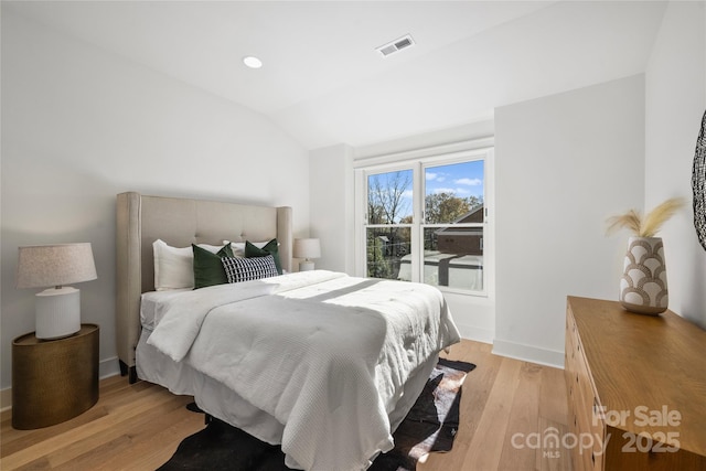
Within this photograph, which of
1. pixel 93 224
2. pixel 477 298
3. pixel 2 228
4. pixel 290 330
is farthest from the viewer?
pixel 477 298

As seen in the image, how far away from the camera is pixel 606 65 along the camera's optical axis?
7.42ft

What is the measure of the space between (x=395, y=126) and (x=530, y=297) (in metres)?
2.34

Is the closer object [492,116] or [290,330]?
[290,330]

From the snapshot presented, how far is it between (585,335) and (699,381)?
0.39 metres

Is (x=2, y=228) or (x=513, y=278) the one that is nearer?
(x=2, y=228)

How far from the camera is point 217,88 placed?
10.1 feet

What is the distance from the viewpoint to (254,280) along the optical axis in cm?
246

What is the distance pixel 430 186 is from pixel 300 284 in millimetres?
2183

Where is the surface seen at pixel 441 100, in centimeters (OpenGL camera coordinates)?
(91, 137, -298)

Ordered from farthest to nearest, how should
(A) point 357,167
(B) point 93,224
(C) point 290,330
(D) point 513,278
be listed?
1. (A) point 357,167
2. (D) point 513,278
3. (B) point 93,224
4. (C) point 290,330

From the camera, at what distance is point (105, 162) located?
238 cm

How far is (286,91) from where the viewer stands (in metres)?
3.15

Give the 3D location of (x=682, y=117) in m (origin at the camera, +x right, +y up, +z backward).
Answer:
(1.76, 0.63, -1.56)

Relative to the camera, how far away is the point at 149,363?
214 centimetres

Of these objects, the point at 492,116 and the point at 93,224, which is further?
the point at 492,116

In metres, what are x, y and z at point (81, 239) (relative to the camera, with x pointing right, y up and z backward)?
(-2.09, -0.03, -2.25)

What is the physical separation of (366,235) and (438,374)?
7.20 ft

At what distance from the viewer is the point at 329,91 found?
3160 mm

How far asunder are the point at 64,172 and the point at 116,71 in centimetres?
96

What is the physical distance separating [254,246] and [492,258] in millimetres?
2551

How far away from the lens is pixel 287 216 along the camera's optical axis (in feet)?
11.8

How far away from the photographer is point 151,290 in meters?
2.46
